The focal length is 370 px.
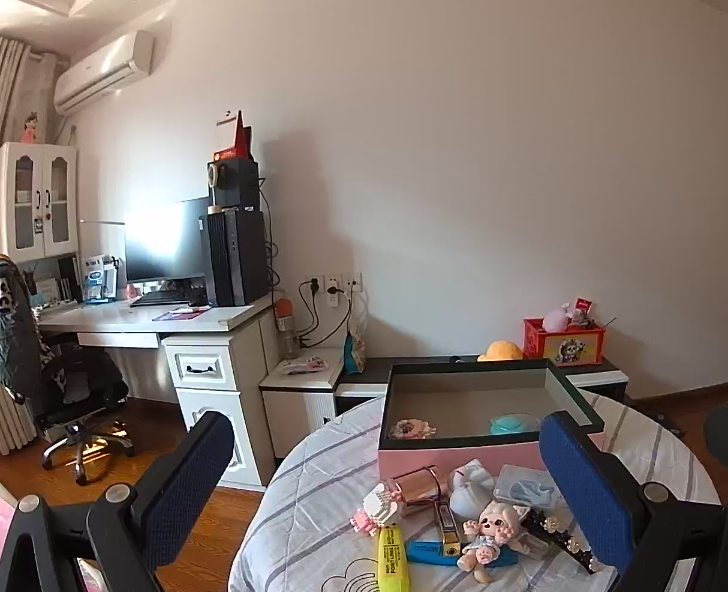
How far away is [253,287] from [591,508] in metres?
1.47

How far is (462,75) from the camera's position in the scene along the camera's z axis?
1.41 meters

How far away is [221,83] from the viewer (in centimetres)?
155.1

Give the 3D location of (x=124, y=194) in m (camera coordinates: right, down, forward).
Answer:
(-1.368, -0.580, 1.724)

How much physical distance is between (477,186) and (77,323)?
6.182 feet

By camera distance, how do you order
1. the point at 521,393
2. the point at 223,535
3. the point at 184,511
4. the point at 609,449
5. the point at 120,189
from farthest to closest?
the point at 120,189
the point at 223,535
the point at 521,393
the point at 609,449
the point at 184,511

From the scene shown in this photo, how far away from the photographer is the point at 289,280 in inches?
65.36

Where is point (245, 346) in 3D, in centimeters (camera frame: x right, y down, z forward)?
(-43.0, 17.8, 128.1)

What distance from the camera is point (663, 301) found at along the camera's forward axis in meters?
1.42

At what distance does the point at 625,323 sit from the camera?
147.7 cm

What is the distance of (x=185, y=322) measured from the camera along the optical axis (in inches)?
46.93

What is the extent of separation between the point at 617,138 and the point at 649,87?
0.44m

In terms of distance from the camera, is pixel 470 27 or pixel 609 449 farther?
pixel 470 27

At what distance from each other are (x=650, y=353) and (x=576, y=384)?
0.74 metres

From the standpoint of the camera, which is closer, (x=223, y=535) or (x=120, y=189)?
(x=223, y=535)

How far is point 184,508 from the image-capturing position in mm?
72

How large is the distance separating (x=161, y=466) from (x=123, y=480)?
5.957 feet

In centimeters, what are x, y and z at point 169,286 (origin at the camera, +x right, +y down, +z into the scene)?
(-99.1, -5.3, 169.3)

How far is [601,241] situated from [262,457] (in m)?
1.75

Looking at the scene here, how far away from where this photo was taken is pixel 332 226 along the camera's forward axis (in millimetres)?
1594

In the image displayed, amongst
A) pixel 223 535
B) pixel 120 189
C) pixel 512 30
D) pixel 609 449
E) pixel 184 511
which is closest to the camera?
pixel 184 511

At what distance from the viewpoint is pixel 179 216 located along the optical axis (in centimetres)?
152.2

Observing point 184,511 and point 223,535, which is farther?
point 223,535
